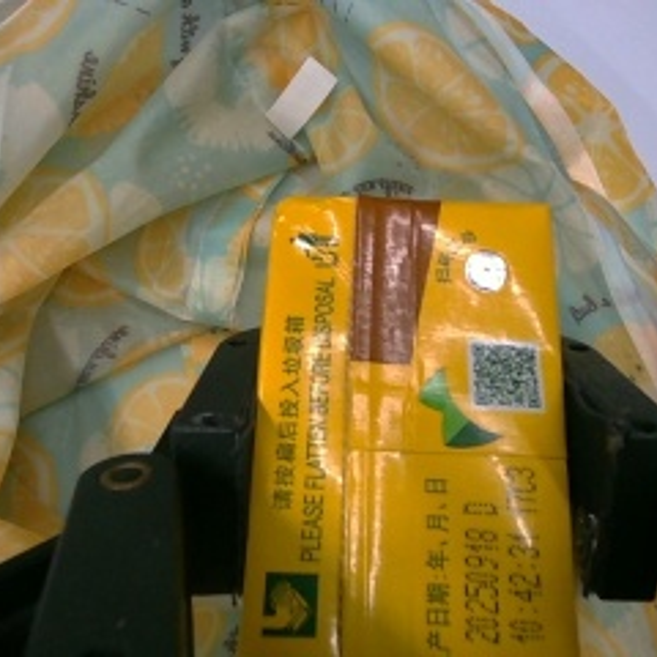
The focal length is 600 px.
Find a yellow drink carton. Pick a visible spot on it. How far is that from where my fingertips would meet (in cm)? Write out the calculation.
Where the fingertips would meet: pixel (388, 363), depth ~ 11.2 cm
Yellow drink carton: pixel (409, 562), depth ~ 6.2 cm
Ahead = object depth - fingertip depth = 6.2 - 11.2 = -5.0 cm
Right of the fingertips ~ -0.2 cm
Down from the fingertips ~ 1.8 cm
Total distance = sqrt(ahead**2 + right**2 + down**2) = sqrt((-5.0)**2 + (-0.2)**2 + 1.8**2) = 5.3 cm
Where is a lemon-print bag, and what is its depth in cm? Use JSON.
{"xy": [15, 264], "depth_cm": 13.8}
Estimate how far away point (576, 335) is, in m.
0.172
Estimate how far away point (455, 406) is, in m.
0.068
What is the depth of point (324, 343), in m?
0.071
